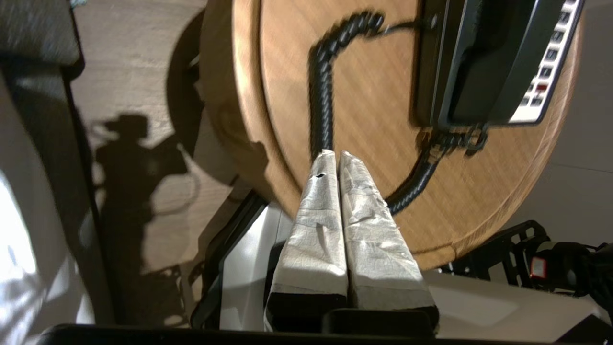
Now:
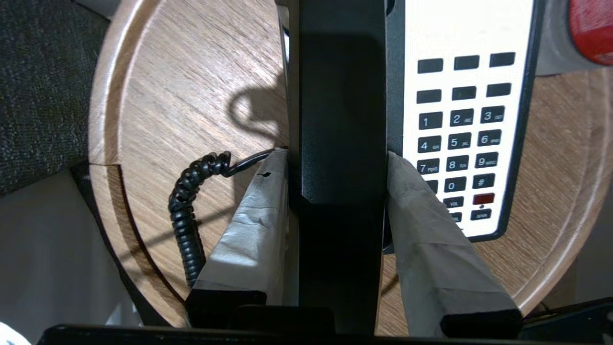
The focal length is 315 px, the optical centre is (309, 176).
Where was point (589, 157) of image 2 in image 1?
[567, 82]
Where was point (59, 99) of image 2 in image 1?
out of view
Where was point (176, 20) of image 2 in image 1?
out of view
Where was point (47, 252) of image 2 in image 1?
out of view
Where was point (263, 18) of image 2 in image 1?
out of view
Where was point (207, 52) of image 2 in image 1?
out of view
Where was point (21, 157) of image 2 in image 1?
out of view
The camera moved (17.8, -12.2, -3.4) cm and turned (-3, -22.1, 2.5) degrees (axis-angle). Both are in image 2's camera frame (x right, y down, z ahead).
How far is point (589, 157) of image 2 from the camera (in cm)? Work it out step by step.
In image 1: (567, 82)
Lens distortion: small
With the camera's turn undone = (567, 82) rotated by (3, 22.1, -2.5) degrees = (892, -24)
Shift in x = 892 - 589 = 303 px
Pixels from centre = 892 - 309 = 583 px
Depth = (focal length * move right - pixels from centre * move ahead) / shift = (315 * 17.8 - 583 * (-3.4)) / 303 = (5607 - (-1982.2)) / 303 = 7589.2 / 303 = 25.0 cm
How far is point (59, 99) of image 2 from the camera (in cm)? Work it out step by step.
In image 1: out of view, so can't triangulate
Depth: about 43.1 cm
